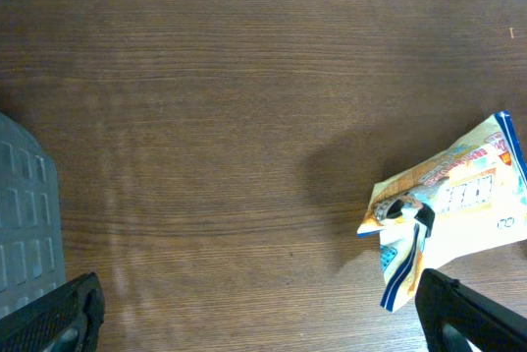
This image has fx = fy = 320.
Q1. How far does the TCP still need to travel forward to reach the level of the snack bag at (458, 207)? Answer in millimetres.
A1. Estimated 185 mm.

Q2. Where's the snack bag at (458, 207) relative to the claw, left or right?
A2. Should be right.

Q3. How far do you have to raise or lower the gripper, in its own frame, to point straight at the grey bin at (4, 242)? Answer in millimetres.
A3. The gripper's vertical error to the grey bin at (4, 242), expressed in its own frame, is 62 mm down.

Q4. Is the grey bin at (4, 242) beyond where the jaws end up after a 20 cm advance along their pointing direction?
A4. no

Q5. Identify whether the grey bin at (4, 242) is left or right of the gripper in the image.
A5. I'd say left.

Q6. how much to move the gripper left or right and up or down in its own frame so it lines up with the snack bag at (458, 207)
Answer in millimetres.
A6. The gripper should go 186 mm right and 86 mm down.

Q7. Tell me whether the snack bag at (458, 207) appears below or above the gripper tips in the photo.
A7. In the photo, the snack bag at (458, 207) is above the gripper tips.

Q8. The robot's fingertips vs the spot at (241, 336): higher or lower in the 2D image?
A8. The robot's fingertips are higher in the 2D image.

